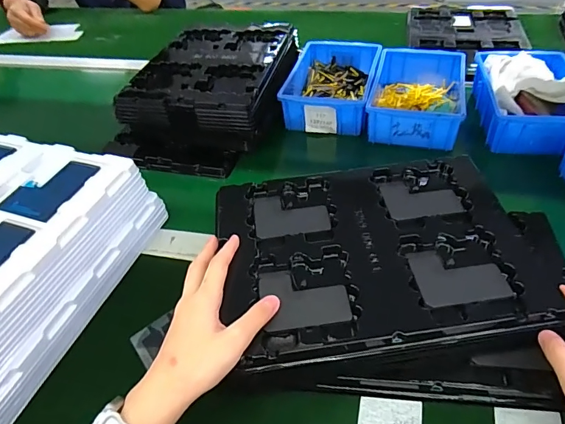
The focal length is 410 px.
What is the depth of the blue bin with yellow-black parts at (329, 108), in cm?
69.1
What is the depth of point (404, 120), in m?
0.62
